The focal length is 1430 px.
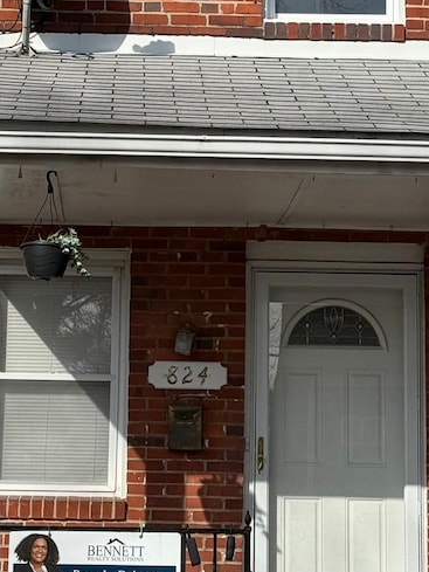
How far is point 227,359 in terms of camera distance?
8.98 meters

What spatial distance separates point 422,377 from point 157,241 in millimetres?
1882

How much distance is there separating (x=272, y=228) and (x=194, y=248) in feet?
1.69

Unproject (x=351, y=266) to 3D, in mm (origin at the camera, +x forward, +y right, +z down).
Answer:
(9189, 876, -128)

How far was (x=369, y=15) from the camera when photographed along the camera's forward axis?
370 inches

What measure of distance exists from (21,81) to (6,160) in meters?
0.91

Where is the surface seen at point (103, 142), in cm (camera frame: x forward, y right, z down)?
(717, -56, -73)

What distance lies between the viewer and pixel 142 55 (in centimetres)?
900

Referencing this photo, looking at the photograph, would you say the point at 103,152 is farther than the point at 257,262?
No

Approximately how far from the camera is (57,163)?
23.7 ft

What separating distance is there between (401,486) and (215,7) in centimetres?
327

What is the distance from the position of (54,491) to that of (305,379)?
1.74m

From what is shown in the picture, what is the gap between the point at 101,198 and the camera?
8412mm

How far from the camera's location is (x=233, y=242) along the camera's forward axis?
905 cm

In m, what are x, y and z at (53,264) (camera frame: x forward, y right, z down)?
(7.76, -0.88, -0.11)

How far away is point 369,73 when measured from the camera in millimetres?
8651

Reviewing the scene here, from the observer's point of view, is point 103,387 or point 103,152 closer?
point 103,152

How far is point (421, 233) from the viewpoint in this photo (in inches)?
359

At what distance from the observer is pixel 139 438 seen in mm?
8905

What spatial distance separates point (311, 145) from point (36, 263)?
1.65 m
